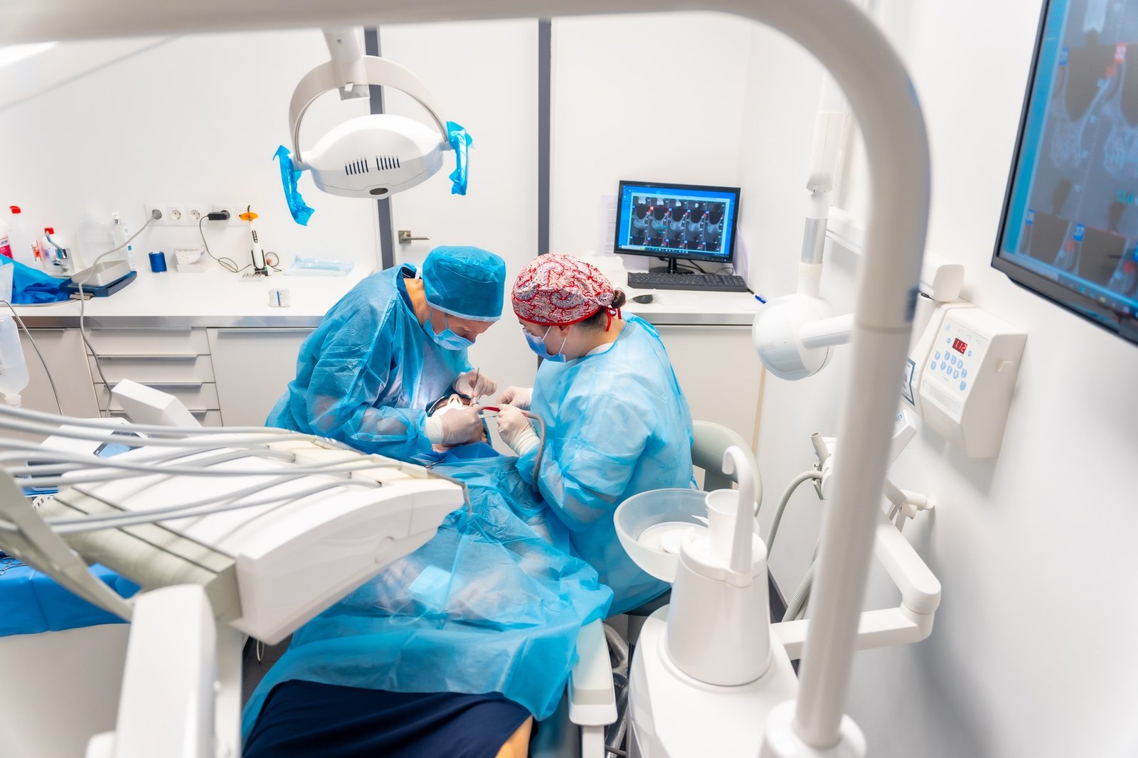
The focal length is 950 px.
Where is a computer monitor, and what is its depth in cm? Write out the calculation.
Pixel: (677, 222)
Opposite edges: (617, 217), (735, 225)
Span in the image = √((735 - 617)² + (225 - 217)²) = 118 px
Actual span ≈ 47.9 cm
Distance = focal length × actual span / span in the image = 950 × 47.9 / 118 = 385.6 cm
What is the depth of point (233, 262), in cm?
392.5
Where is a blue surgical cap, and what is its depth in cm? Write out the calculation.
Pixel: (464, 282)
Opposite edges: (424, 263), (502, 299)
Span in the image = √((502 - 424)² + (299 - 263)²) = 86 px
Actual span ≈ 22.9 cm
Distance = focal length × actual span / span in the image = 950 × 22.9 / 86 = 253.0 cm
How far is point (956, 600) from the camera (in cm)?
194.9
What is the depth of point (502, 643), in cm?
187.8
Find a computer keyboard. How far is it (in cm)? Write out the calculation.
Pixel: (688, 281)
Opposite edges: (629, 279), (745, 284)
Span in the image = √((745 - 629)² + (284 - 279)²) = 116 px
Actual span ≈ 45.6 cm
Distance = focal length × actual span / span in the image = 950 × 45.6 / 116 = 373.4 cm
